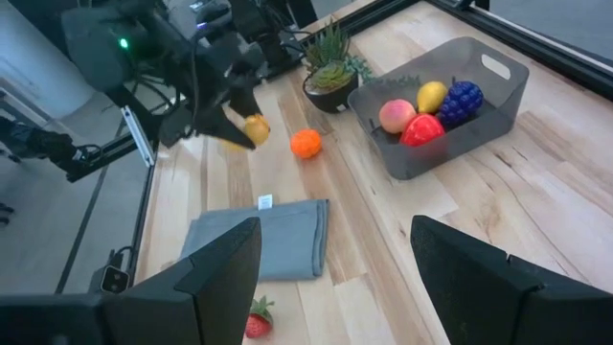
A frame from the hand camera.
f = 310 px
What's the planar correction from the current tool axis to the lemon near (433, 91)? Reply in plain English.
The lateral and vertical move bringing the gripper in line with the lemon near (433, 91) is 6.7 in to the right and 0.4 in up.
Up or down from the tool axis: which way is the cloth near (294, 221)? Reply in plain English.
In the gripper's frame, the vertical direction toward the cloth near (294, 221) is down.
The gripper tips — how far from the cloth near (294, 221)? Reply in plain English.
The gap from the gripper tips to the cloth near (294, 221) is around 13.2 in.
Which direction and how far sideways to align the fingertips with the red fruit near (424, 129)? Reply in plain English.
For the fingers to line up with the red fruit near (424, 129), the hand should shift 5.4 in to the right.
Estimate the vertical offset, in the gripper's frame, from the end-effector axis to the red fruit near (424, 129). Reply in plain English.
In the tool frame, the vertical correction needed to align with the red fruit near (424, 129) is 1.2 in down.
